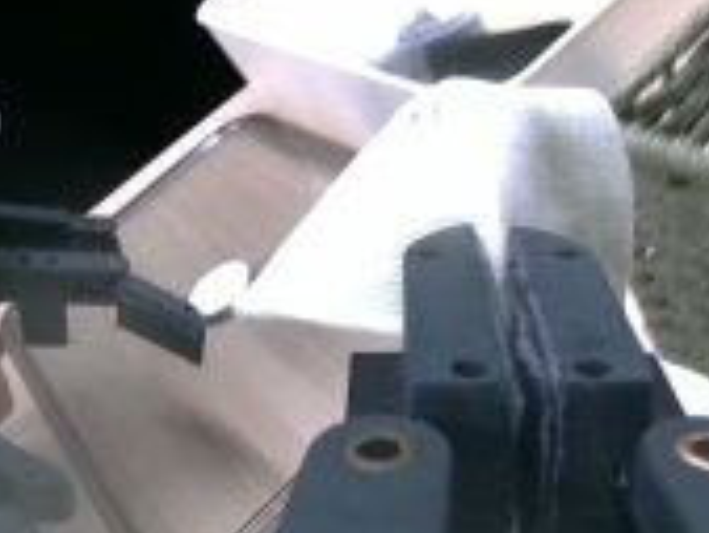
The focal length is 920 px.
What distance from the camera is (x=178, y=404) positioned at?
0.418 meters

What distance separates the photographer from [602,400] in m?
0.077

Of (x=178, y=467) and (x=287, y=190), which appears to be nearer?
(x=178, y=467)

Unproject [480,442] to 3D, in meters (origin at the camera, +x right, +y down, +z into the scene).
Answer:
(0.011, 0.015, 0.079)

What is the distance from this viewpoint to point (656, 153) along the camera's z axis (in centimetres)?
20.2

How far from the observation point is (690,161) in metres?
0.195

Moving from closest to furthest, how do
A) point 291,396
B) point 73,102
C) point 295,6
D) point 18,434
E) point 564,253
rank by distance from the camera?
1. point 564,253
2. point 291,396
3. point 18,434
4. point 295,6
5. point 73,102

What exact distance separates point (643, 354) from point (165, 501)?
1.069ft

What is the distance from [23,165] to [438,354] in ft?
4.229

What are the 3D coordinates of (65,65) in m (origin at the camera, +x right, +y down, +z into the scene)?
(-0.393, -0.277, 1.263)

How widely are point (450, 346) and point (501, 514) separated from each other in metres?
0.016

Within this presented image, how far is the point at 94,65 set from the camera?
50.57 inches

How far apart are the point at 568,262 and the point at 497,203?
0.026 m

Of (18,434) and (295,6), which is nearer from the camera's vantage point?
(18,434)

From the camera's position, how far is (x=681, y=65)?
0.234 m

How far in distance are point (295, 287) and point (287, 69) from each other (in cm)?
35.5

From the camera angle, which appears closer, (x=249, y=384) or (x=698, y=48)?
(x=698, y=48)

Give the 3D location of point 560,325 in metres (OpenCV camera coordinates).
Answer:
(0.020, 0.006, 0.086)

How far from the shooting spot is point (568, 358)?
8.0cm

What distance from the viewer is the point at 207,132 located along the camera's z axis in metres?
0.614

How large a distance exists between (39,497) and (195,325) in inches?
3.39

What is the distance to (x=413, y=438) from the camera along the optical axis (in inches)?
2.83

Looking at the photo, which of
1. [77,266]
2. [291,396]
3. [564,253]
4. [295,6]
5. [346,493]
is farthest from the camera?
[295,6]
